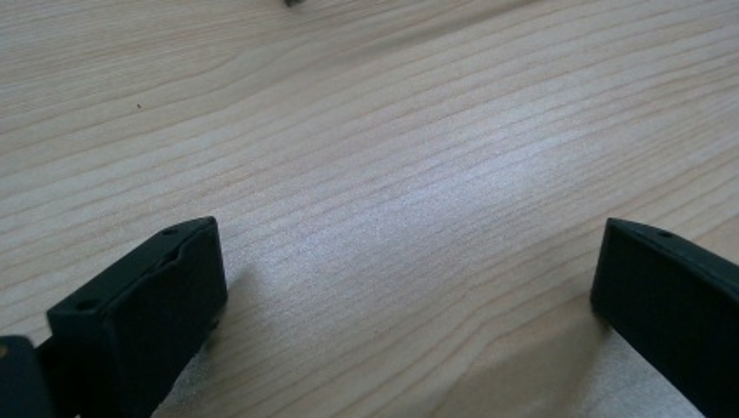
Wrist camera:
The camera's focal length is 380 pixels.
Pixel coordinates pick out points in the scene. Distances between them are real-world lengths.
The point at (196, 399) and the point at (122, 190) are 2.5 in apart.
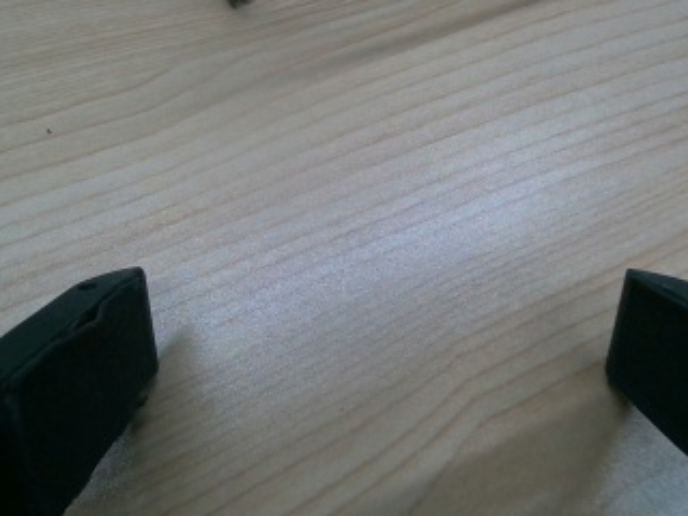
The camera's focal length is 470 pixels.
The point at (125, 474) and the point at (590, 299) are 4.1 in apart.
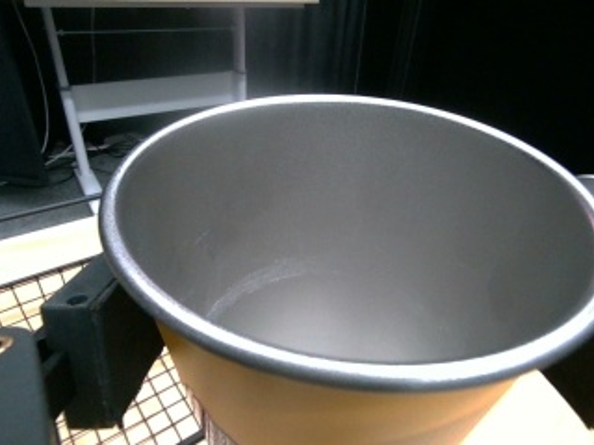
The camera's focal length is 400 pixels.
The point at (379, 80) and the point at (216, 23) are 34.1 in apart.
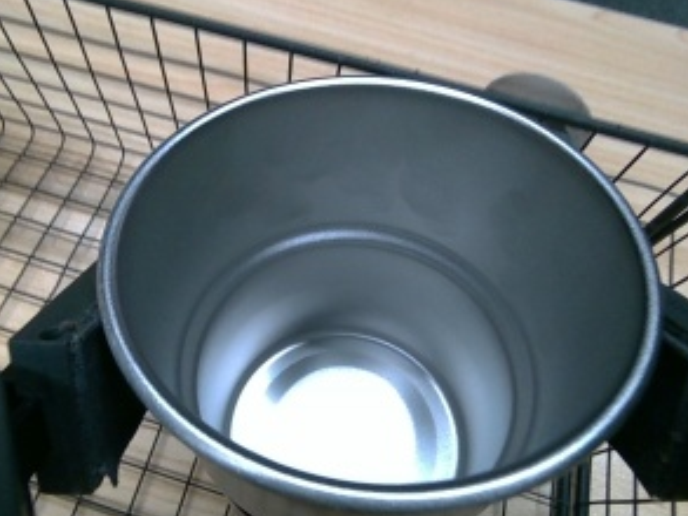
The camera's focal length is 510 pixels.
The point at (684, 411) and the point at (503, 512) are 4.0 in apart.
